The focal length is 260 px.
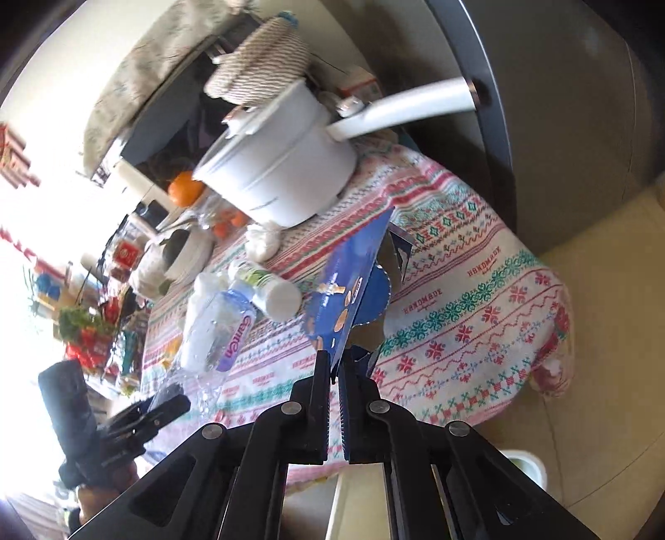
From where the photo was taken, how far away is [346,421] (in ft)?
0.26

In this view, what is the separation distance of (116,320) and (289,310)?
0.76 m

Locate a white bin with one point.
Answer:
(528, 465)

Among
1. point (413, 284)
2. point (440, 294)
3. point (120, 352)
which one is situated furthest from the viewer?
point (120, 352)

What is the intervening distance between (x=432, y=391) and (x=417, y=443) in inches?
5.28

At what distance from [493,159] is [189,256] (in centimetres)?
62.6

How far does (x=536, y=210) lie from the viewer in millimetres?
302

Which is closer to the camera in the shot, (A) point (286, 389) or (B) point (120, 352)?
(A) point (286, 389)

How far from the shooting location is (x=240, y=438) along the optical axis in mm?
69

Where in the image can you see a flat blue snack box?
(353,282)

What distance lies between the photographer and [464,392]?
0.539ft

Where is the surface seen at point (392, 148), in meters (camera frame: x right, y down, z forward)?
(0.095, -0.235, 0.365)

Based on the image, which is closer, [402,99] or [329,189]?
[402,99]

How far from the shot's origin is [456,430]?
0.215 feet

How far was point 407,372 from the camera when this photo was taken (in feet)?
0.67

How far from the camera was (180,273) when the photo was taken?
20.85 inches

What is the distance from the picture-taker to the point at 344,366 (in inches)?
4.37

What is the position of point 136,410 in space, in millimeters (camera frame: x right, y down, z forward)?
(-215, 129, 194)

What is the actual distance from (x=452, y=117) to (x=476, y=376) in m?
0.40
